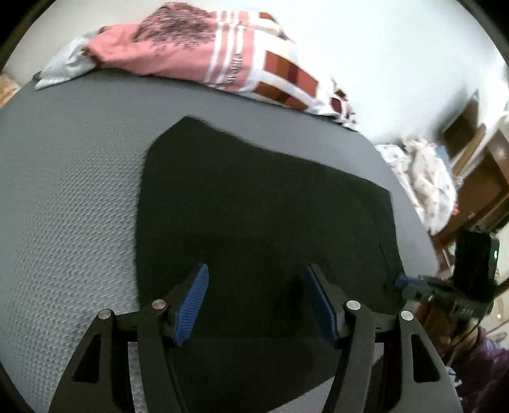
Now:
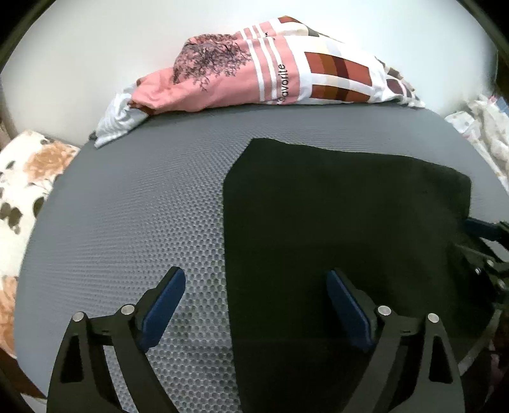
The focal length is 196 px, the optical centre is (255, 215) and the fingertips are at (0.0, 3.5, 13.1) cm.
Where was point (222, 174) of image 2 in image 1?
[146, 145]
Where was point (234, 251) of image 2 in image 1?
[148, 232]
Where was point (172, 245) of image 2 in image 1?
[83, 217]
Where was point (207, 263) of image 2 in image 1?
[116, 241]
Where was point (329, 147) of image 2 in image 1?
[257, 142]
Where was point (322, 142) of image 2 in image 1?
[251, 136]
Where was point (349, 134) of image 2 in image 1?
[277, 134]
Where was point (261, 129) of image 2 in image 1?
[197, 109]
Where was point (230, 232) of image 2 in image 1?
[145, 210]
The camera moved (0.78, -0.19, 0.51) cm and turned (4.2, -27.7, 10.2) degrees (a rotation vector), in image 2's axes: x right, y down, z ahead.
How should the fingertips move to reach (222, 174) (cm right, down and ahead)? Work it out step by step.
Same point in image 1: (146, 145)
Lens distortion: too large to triangulate
Estimated depth ≈ 22.1 cm
Right of the camera = (x - centre x) * depth / focal length = (222 - 255) * 22.1 / 196 = -3.7 cm
Down from the camera = (y - centre y) * depth / focal length = (174 - 215) * 22.1 / 196 = -4.6 cm
From the fingertips = (right, down, depth) - fingertips = (-3.7, -4.6, 22.1) - (0.0, 3.5, 13.1) = (-3.7, -8.1, 9.0) cm
Is that point where the fingertips would close? no
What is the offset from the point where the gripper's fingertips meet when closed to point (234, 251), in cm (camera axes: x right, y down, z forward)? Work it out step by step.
Same point in image 1: (148, 232)
Lens distortion: too large to triangulate
Estimated depth ≈ 14.6 cm
Right of the camera = (x - centre x) * depth / focal length = (234 - 255) * 14.6 / 196 = -1.6 cm
Down from the camera = (y - centre y) * depth / focal length = (251 - 215) * 14.6 / 196 = 2.7 cm
From the fingertips = (right, down, depth) - fingertips = (-1.6, 2.7, 14.6) - (0.0, 3.5, 13.1) = (-1.6, -0.8, 1.5) cm
Is that point where the fingertips would close? no
